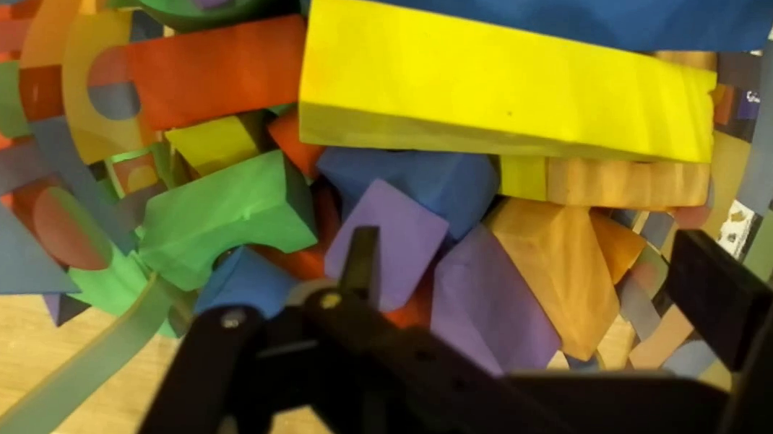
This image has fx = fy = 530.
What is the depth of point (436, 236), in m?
0.219
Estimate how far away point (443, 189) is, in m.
0.221
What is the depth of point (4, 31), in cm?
18.6
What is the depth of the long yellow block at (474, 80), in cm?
19.4
